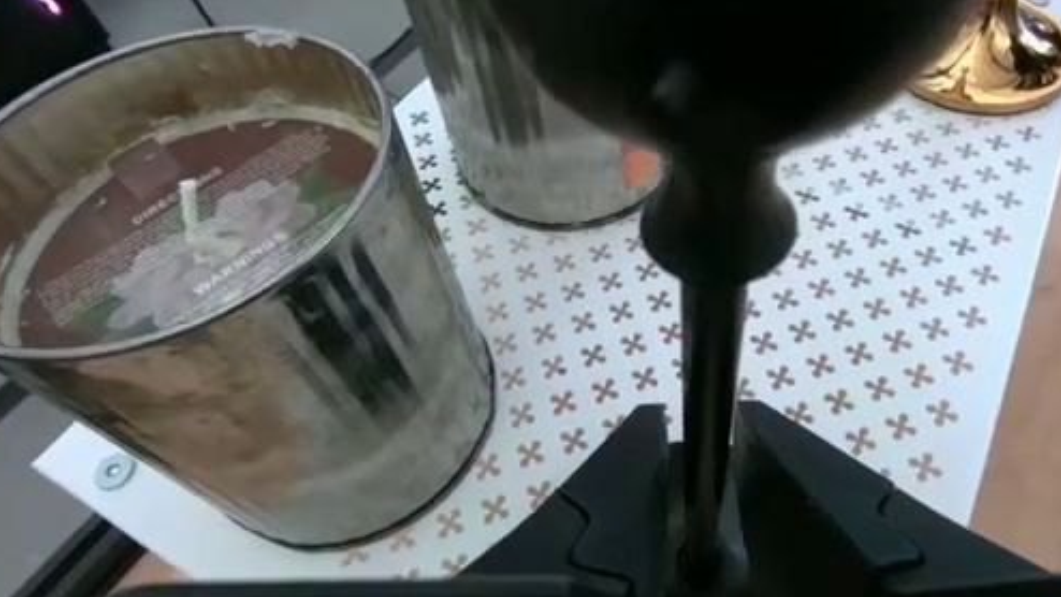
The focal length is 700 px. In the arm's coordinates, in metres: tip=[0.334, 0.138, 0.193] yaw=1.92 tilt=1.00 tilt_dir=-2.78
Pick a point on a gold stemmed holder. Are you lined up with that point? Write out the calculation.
Gold stemmed holder: at (1001, 71)
Going straight down, the gripper lands at: (682, 548)
Offset right in the picture ~ 0.114 m
Offset up in the picture ~ 0.149 m
Picture right, in the arm's axes = (cos(yaw), sin(yaw)) = (cos(1.92), sin(1.92)) = (-0.342, 0.940)
Picture up, in the arm's axes = (-sin(yaw), cos(yaw)) = (-0.940, -0.342)
Move = offset right * picture right + offset up * picture up = 0.114 * (-0.342, 0.940) + 0.149 * (-0.940, -0.342) = (-0.179, 0.056) m
Target = tip + move = (0.334, 0.138) + (-0.179, 0.056) = (0.155, 0.194) m
Length of the move = sqrt((-0.179)**2 + 0.056**2) = 0.188 m
Lined up (within 0.02 m)? 0.188 >= 0.02, so no
